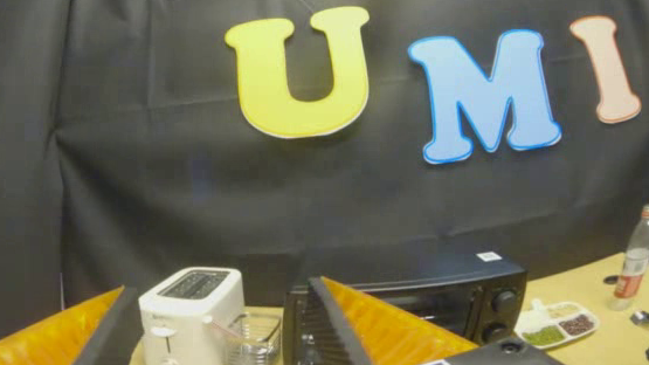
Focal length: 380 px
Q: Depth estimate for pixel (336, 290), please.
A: approx. 15.5 cm
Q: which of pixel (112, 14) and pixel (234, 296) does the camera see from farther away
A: pixel (112, 14)
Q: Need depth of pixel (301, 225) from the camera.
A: approx. 83.3 cm
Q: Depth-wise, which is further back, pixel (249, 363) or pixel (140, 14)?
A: pixel (140, 14)
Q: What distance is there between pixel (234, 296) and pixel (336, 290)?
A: approx. 52.5 cm
